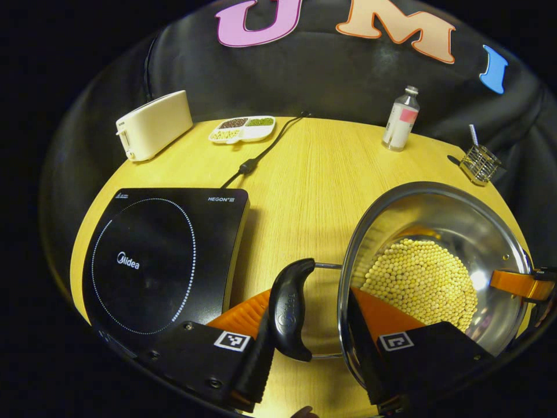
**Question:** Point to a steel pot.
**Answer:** x=437, y=200

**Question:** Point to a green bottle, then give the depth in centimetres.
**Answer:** I don't see the green bottle anywhere in the frame.

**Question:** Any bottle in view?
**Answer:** yep

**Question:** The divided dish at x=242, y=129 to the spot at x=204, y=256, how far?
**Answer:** Around 38.3 centimeters.

